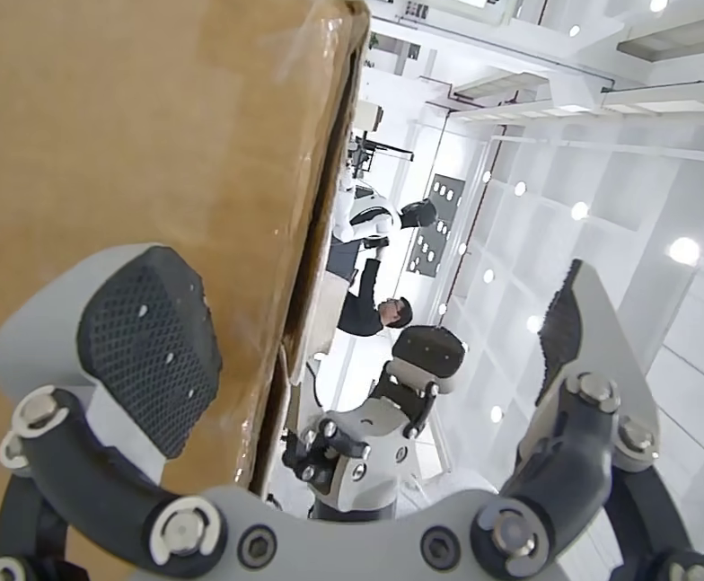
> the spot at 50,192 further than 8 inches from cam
No
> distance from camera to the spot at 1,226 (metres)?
Approx. 0.120 metres
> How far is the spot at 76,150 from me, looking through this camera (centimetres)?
Approx. 11.9 centimetres
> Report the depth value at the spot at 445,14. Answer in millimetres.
Approx. 6251 millimetres
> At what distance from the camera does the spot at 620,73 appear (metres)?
Approx. 6.465 metres
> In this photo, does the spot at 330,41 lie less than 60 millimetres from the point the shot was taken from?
No
